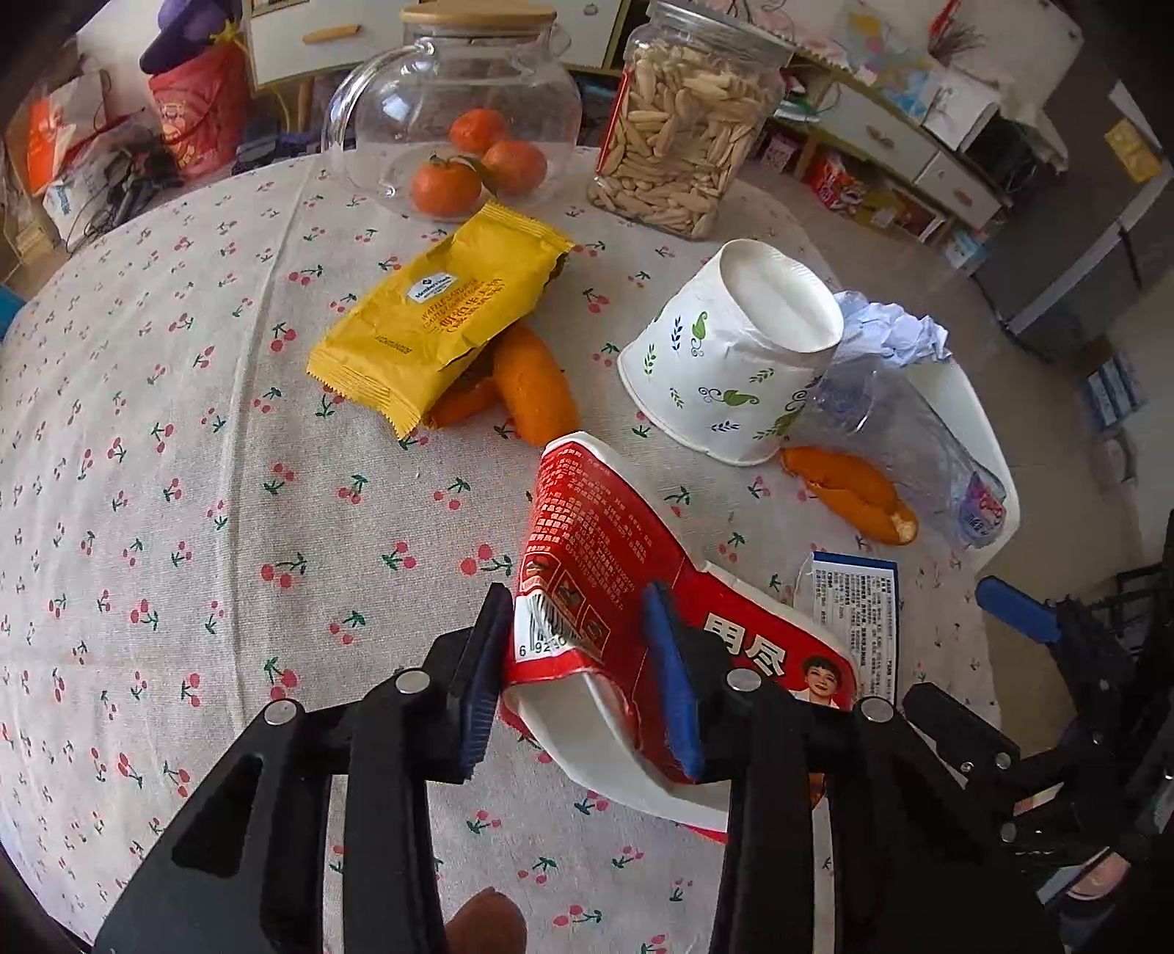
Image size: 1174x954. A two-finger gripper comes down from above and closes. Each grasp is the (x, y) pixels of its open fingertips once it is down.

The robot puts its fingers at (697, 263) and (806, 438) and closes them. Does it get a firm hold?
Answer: Yes

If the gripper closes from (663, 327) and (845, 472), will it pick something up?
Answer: No

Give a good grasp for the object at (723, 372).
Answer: [[654, 279], [828, 407]]

